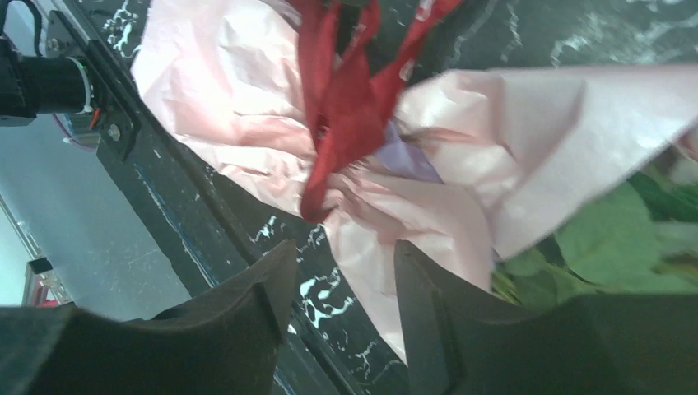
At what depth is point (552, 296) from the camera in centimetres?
16.5

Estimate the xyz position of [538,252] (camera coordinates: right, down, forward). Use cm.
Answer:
(8.7, 2.3, 16.2)

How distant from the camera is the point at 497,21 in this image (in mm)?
190

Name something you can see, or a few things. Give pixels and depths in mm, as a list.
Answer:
- paper [536,123]: 143 mm

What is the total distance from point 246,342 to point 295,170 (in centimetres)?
14.1

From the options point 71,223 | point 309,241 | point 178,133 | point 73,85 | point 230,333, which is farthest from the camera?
point 71,223

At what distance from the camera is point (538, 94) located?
14.3 cm

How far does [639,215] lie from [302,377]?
330 mm

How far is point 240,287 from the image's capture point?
92 millimetres

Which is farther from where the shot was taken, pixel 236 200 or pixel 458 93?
pixel 236 200

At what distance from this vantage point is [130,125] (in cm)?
40.2

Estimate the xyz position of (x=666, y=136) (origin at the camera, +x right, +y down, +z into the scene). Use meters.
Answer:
(0.102, -0.021, 0.113)

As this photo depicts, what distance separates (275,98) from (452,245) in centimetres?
13.2

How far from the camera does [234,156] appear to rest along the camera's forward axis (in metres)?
0.217

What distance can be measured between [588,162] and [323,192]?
0.122 meters

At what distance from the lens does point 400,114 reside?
18.9cm

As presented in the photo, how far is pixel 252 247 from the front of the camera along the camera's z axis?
35.0 cm

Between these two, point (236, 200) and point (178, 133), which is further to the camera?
point (236, 200)
